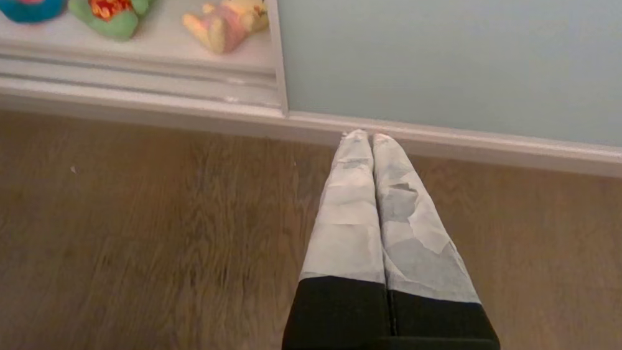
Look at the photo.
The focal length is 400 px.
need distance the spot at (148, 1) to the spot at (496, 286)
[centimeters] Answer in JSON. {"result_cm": 86.8}
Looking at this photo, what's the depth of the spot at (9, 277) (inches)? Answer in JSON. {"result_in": 28.2}
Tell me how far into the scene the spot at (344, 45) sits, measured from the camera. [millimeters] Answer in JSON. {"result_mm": 553}
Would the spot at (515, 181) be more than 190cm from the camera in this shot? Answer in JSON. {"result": false}
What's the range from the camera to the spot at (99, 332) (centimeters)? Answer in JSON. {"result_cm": 68.2}
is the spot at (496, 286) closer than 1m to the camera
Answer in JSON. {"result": true}
